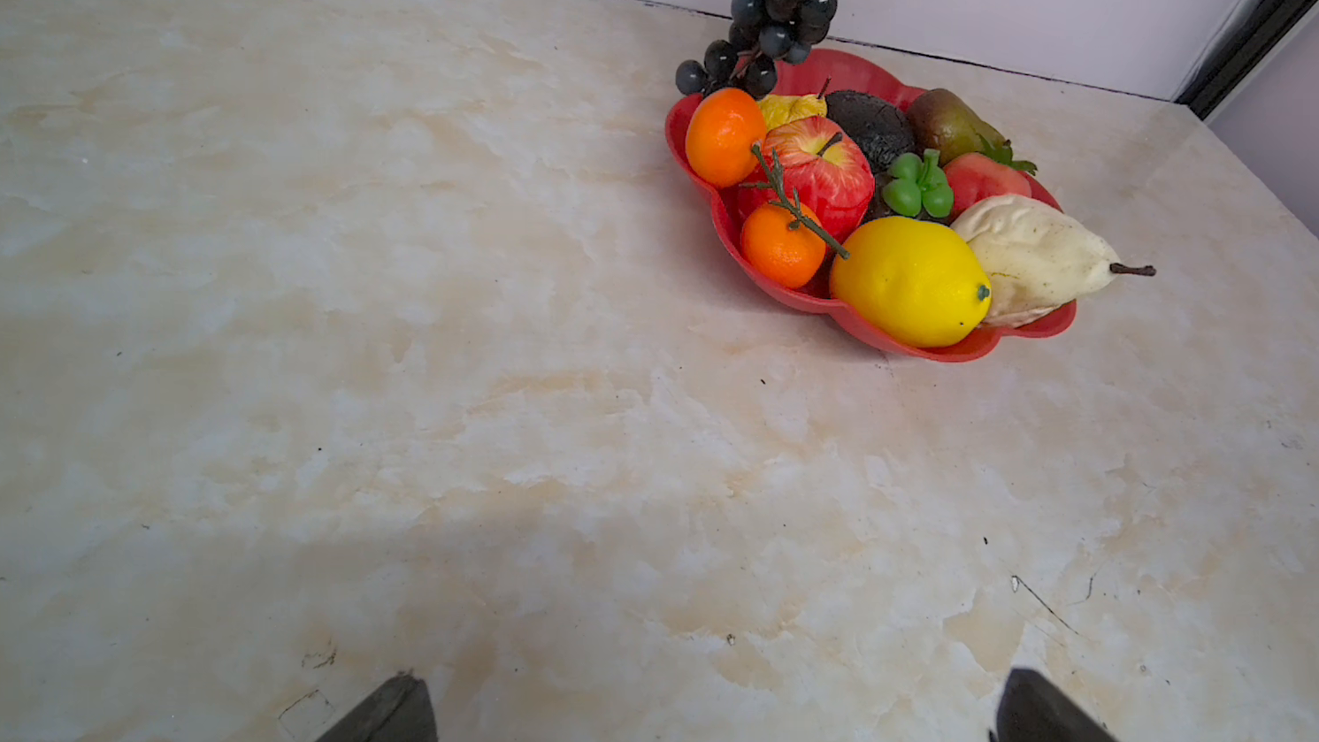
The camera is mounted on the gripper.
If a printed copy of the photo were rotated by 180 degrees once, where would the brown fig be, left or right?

left

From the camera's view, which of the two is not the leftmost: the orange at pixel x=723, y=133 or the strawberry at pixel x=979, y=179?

the strawberry

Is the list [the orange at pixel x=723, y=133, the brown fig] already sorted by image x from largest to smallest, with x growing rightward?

no

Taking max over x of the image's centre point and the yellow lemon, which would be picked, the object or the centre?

the object

